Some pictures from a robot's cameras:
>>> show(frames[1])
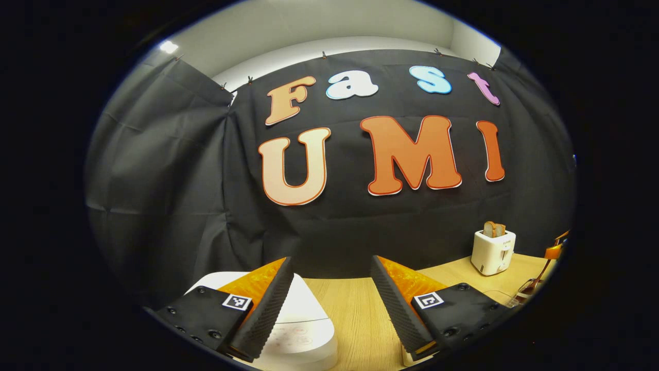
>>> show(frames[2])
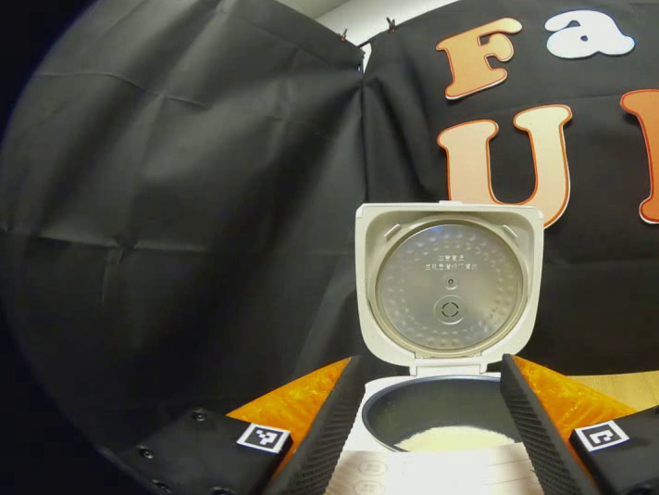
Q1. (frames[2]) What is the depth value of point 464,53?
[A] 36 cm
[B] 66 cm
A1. B

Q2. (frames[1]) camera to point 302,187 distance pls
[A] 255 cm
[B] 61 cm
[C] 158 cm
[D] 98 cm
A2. B

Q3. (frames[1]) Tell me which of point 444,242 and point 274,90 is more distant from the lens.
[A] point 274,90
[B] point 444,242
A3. A

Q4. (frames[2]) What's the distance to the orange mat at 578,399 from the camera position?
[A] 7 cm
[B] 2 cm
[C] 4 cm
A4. A

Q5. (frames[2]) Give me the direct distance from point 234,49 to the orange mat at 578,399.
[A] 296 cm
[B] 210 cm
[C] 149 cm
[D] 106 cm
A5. D

